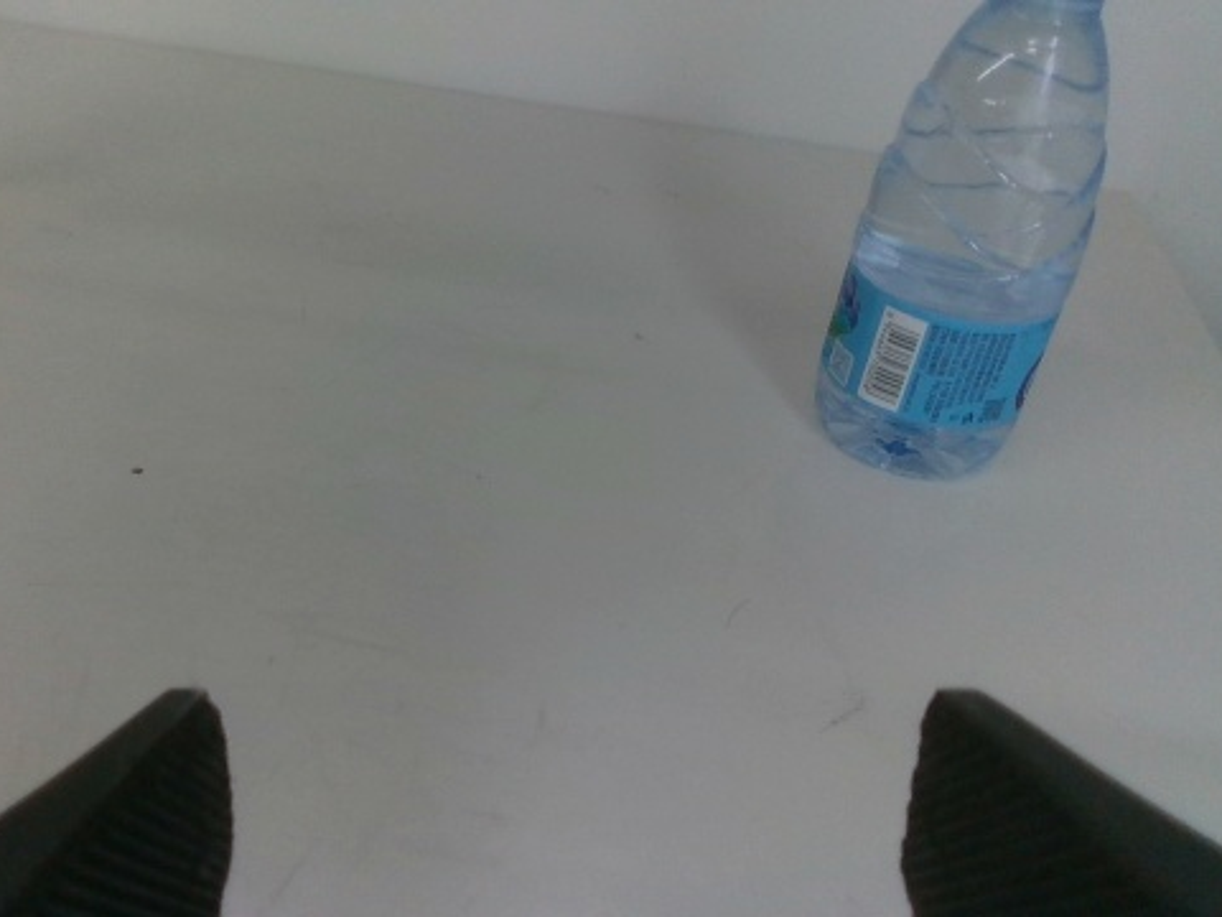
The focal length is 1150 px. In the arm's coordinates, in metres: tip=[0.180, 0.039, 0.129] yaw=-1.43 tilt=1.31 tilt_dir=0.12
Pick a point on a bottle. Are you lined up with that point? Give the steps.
Bottle: pixel (978, 217)
Going straight down, the gripper lands: below the image
Offset right in the image ≈ 0.125 m
Offset up in the image ≈ 0.224 m
Image right, in the arm's axes = (cos(yaw), sin(yaw)) = (cos(-1.43), sin(-1.43)) = (0.140, -0.990)
Image up, in the arm's axes = (-sin(yaw), cos(yaw)) = (0.990, 0.140)
Move = offset right · image right + offset up · image up = 0.125 · (0.140, -0.990) + 0.224 · (0.990, 0.140) = (0.239, -0.092) m
Target = tip + move = (0.180, 0.039) + (0.239, -0.092) = (0.419, -0.053) m
Distance to move = √(0.239² + (-0.092)²) = 0.256 m
Lined up (within 0.02 m)? 0.256 ≥ 0.02, so no
